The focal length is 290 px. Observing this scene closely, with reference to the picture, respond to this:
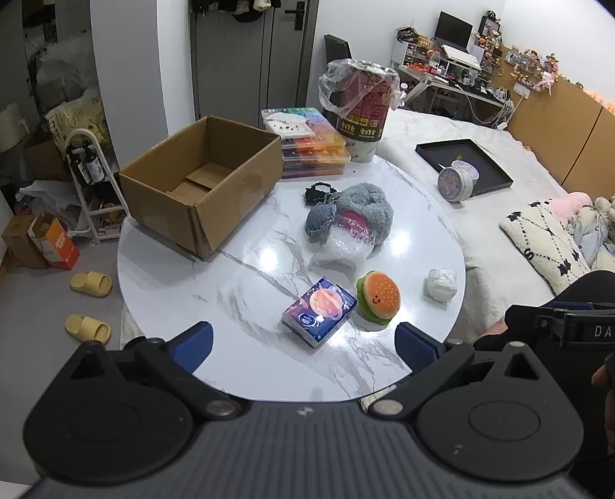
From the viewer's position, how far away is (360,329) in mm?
332

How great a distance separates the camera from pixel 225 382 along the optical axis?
27.2 cm

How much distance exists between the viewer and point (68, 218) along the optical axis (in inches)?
41.38

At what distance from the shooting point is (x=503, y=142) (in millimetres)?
1544

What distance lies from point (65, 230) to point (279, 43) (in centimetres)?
169.0

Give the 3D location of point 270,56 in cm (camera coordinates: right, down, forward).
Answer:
(-22.7, -132.7, 155.4)

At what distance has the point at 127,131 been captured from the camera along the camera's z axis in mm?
880

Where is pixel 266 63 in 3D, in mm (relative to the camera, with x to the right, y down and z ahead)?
(-252, -1290, 1591)

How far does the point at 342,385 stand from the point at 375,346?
6.5 centimetres

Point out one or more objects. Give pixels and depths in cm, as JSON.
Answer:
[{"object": "grey fluffy slipper", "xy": [359, 208], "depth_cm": 37.7}, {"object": "tall bag-lined tub", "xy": [358, 110], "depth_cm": 49.1}, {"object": "round white marble table", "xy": [249, 345], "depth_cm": 30.5}, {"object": "open empty cardboard box", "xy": [200, 184], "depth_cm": 45.9}, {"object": "purple tissue pack", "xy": [319, 310], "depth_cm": 31.6}, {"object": "black tray", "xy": [488, 169], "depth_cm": 116.2}]

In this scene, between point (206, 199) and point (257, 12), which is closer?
point (206, 199)

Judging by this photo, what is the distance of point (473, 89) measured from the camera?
5.260ft

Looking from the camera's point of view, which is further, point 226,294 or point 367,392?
point 226,294

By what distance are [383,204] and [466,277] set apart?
23.12 inches

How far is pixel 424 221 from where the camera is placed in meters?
0.48

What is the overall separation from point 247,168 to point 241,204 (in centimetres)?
4.9

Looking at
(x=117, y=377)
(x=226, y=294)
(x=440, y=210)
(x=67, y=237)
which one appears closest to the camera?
(x=117, y=377)

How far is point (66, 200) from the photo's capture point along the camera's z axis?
1.01 meters
